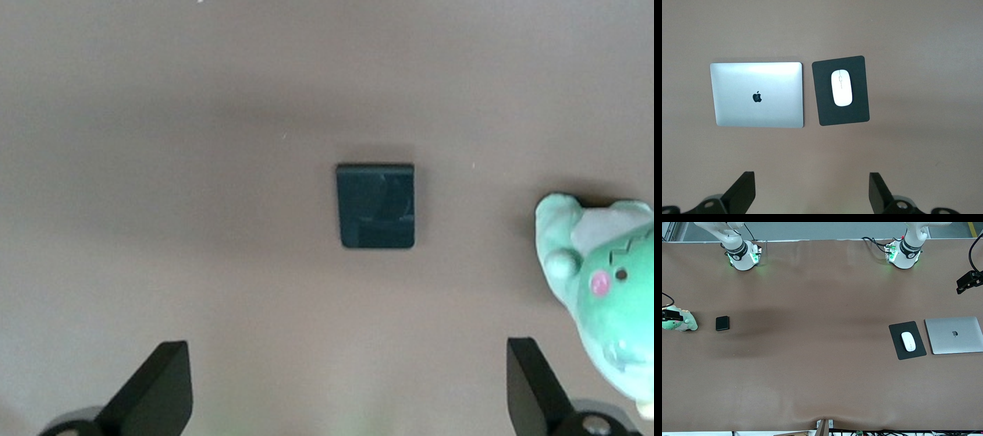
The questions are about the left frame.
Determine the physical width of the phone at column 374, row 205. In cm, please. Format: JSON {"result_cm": 7.0}
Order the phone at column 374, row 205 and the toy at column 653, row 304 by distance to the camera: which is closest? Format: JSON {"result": "toy"}
